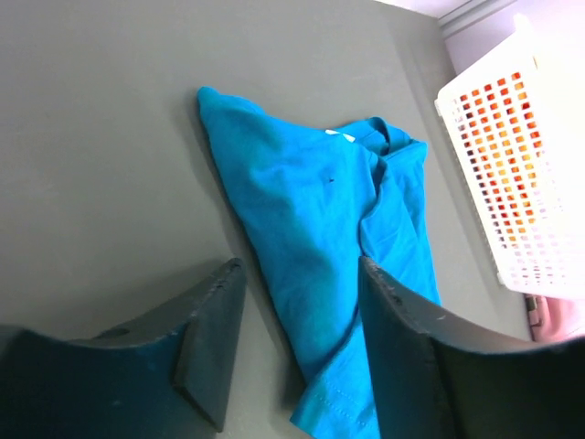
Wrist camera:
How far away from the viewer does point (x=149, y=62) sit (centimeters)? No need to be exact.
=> The depth is 14 cm.
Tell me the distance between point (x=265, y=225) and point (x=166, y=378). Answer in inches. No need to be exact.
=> Estimated: 4 in.
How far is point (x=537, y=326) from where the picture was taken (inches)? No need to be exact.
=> About 21 in from the camera.
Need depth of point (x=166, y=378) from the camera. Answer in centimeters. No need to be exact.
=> Point (x=166, y=378) sits about 6 cm away.
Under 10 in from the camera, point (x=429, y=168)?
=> no
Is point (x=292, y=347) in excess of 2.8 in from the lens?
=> yes
